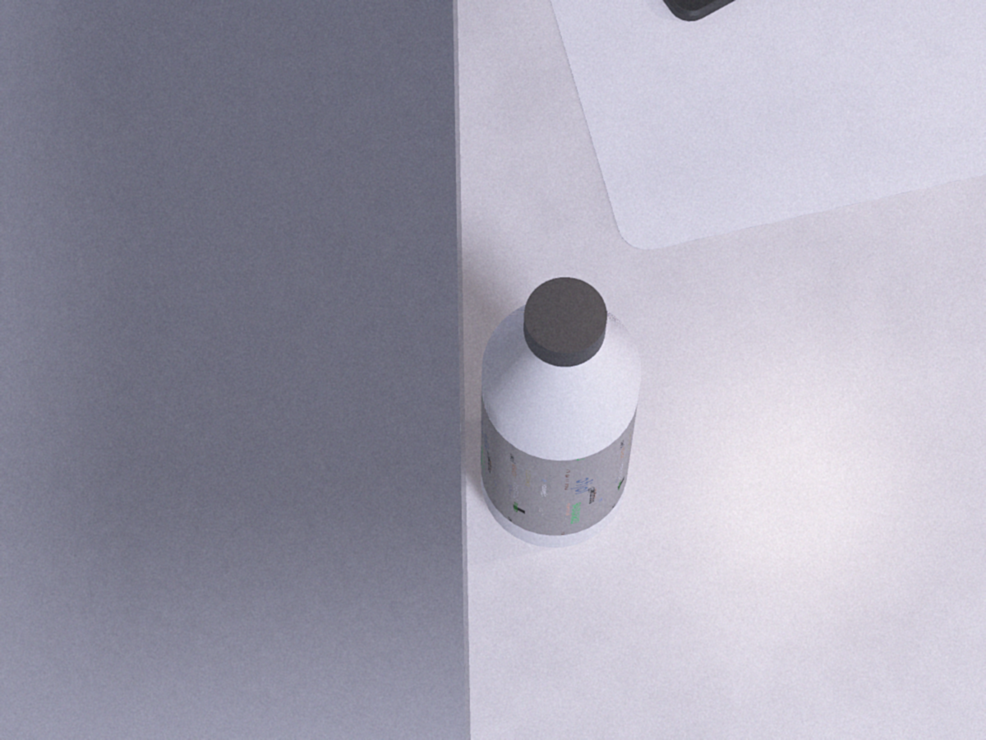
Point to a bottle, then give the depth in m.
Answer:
[558,415], 1.049 m

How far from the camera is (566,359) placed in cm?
102.3

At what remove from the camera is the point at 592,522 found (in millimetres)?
1151

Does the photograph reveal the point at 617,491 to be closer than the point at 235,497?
Yes

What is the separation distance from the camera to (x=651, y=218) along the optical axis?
1224 millimetres

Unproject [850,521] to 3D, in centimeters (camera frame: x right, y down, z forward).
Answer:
(14.7, 6.2, 117.2)

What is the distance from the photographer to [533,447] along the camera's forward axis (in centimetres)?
106.7

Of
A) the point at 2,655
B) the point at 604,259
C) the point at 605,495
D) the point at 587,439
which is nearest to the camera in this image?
the point at 587,439

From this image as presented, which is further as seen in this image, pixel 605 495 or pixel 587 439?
pixel 605 495

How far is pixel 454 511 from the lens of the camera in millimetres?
2029

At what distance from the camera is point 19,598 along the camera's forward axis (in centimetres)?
200.2

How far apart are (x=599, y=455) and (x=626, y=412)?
0.025m

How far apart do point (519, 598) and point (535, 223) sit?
16.9 centimetres

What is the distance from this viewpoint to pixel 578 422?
105.2 cm

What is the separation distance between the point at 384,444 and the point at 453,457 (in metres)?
0.051

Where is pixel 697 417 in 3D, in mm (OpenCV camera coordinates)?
(85, 20, 1189)

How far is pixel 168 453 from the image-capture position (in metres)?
2.045

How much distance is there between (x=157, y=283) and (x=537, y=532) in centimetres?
99.0
